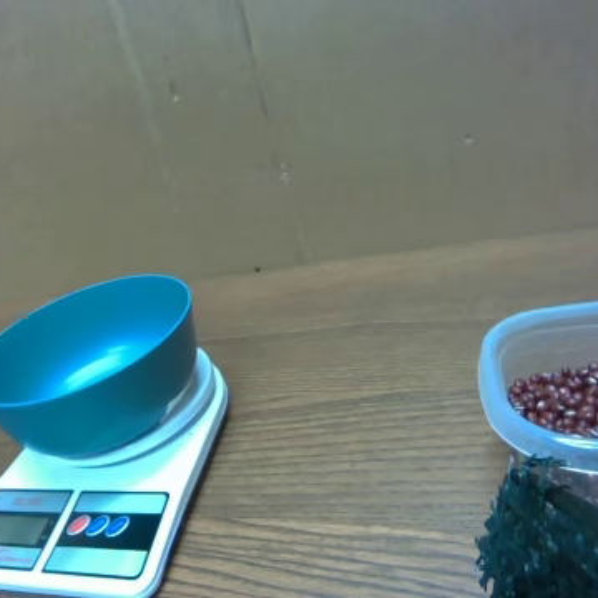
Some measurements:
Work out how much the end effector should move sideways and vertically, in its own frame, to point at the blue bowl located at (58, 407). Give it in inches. left by 4.1; down by 4.7
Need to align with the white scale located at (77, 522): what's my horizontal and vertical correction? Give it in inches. left by 4.0; down by 7.8
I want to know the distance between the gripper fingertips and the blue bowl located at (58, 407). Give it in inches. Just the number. 9.7
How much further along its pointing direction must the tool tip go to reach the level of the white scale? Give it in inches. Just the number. 6.9
